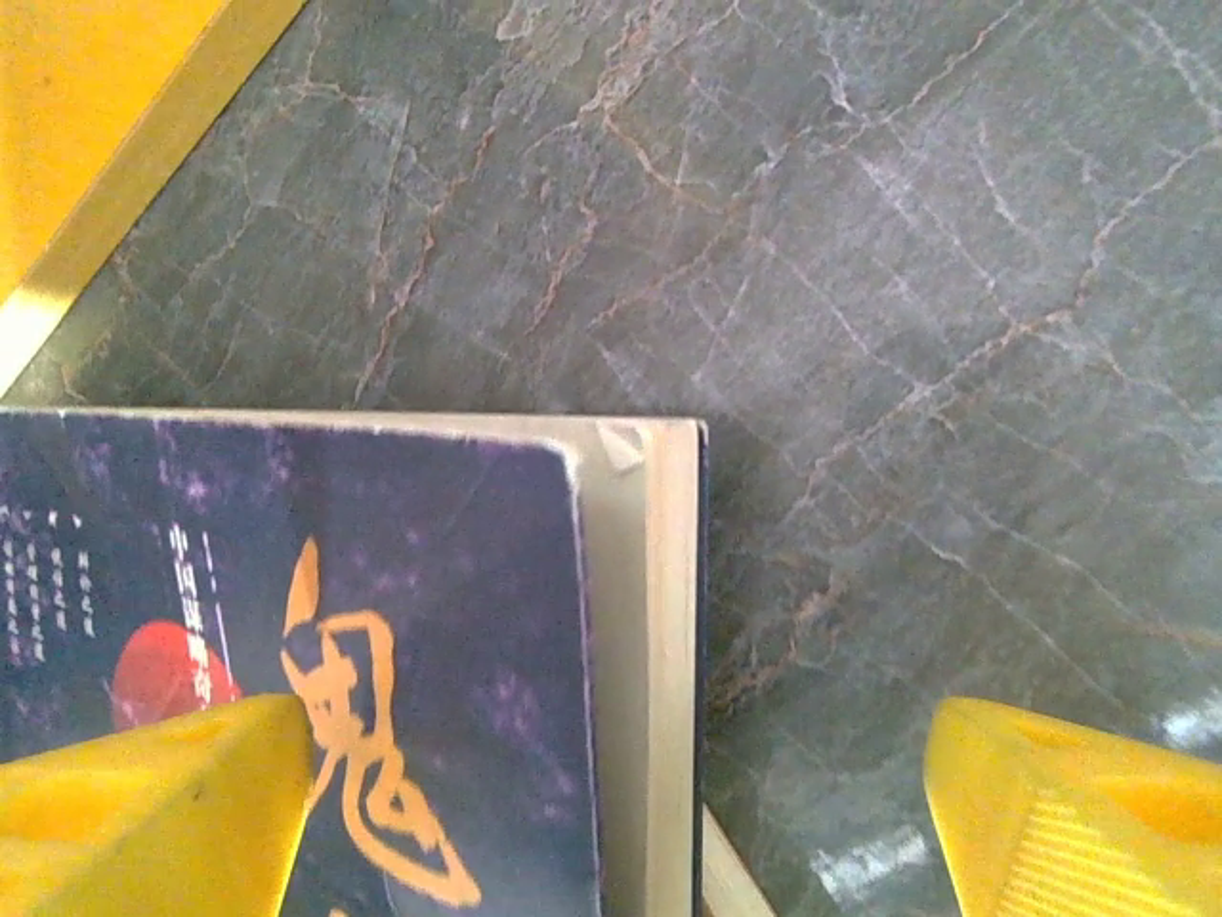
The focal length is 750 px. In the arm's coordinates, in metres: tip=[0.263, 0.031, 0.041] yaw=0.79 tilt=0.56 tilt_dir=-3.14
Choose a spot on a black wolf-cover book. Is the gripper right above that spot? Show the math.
Black wolf-cover book: pixel (388, 577)
Going straight down, the gripper lands at: (621, 733)
Offset right in the image ≈ -0.021 m
Offset up in the image ≈ 0.021 m
Image right, in the arm's axes = (cos(yaw), sin(yaw)) = (cos(0.79), sin(0.79)) = (0.704, 0.710)
Image up, in the arm's axes = (-sin(yaw), cos(yaw)) = (-0.710, 0.704)
Move = offset right * image right + offset up * image up = -0.021 * (0.704, 0.710) + 0.021 * (-0.710, 0.704) = (-0.030, 0.000) m
Target = tip + move = (0.263, 0.031) + (-0.030, 0.000) = (0.233, 0.031) m
Distance to move = sqrt((-0.030)^2 + 0.000^2) = 0.030 m
Lined up (within 0.02 m)? 0.030 >= 0.02, so no
